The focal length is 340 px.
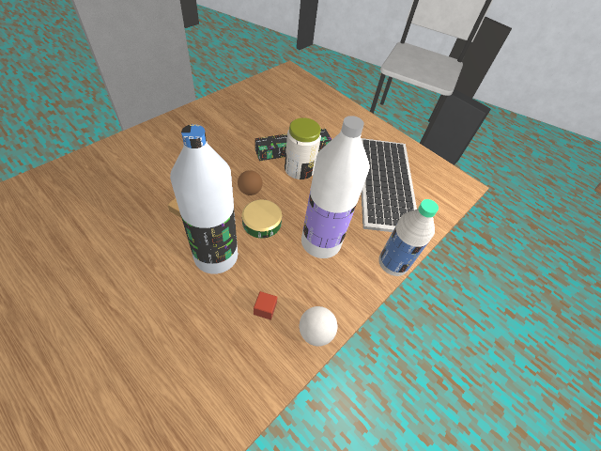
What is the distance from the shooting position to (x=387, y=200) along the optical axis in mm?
814

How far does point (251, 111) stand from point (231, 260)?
1.661ft

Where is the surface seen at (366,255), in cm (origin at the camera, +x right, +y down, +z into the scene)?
(14.2, 6.3, 73.8)

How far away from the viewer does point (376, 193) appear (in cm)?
82.5

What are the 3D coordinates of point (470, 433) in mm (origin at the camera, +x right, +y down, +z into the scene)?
(667, 819, 1357)

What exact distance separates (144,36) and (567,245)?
2.541 m

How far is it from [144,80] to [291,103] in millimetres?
1208

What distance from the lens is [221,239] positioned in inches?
23.25

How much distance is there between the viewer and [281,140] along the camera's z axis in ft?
2.853

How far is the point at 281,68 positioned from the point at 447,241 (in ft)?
4.315

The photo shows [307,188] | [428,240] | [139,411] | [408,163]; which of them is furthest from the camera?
[408,163]

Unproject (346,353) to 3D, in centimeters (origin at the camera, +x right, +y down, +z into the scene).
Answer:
(20.1, 55.4, 149.1)

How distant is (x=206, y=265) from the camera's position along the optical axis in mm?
651

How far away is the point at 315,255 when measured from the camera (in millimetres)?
716

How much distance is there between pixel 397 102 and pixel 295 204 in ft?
7.185

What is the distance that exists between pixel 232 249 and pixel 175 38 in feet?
5.375

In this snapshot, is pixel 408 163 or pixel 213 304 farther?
pixel 408 163

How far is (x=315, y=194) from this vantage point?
1.942 ft

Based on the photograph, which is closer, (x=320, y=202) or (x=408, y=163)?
(x=320, y=202)

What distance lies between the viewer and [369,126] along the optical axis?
100.2 centimetres

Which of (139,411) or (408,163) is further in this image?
(408,163)

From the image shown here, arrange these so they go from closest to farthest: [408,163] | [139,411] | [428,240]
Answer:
[139,411]
[428,240]
[408,163]

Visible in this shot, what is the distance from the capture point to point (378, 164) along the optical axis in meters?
0.888
